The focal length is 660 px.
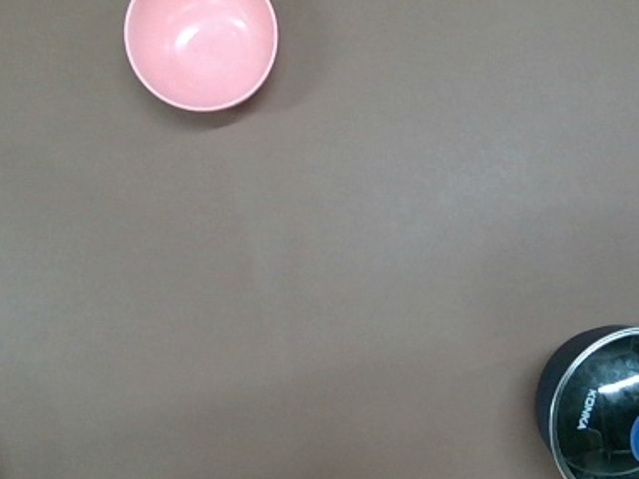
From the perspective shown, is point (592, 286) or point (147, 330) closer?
point (592, 286)

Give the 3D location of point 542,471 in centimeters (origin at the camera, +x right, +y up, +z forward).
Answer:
(22.2, -23.1, 61.6)

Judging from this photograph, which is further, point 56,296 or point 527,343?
point 56,296

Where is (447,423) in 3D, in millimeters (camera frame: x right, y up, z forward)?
(127, -182, 628)

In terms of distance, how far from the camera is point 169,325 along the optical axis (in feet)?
2.167

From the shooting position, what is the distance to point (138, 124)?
26.48 inches

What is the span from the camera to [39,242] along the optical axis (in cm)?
67.7

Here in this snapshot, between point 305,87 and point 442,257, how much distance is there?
0.211 m

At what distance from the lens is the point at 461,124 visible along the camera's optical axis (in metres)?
0.640

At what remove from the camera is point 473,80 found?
0.640m

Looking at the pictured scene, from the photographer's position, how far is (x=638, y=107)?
62.2cm

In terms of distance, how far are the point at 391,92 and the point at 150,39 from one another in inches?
9.02

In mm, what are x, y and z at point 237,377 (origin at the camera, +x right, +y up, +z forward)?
(-80, -137, 651)

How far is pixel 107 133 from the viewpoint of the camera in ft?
2.216

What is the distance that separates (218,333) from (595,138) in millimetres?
415

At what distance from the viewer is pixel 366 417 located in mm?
636

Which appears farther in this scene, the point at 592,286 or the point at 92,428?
the point at 92,428

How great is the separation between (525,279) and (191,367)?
34.1 cm

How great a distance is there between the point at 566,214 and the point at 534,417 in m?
0.202

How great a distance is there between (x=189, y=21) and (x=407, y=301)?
13.24 inches

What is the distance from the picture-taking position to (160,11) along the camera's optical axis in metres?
0.651
